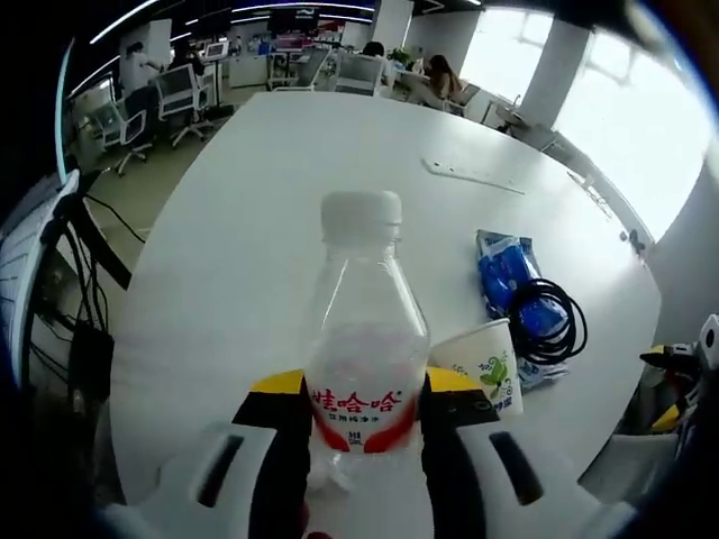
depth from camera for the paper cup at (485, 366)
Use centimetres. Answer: The paper cup at (485, 366) sits about 14.3 cm away.
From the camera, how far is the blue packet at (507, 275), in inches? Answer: The blue packet at (507, 275) sits about 9.9 in away.
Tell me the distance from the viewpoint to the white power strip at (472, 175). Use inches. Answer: About 17.7 in from the camera.
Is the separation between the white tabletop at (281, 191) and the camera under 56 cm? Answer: Yep.
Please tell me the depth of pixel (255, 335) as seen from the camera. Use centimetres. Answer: Estimated at 18.2 cm.
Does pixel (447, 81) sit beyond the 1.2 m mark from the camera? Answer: Yep.
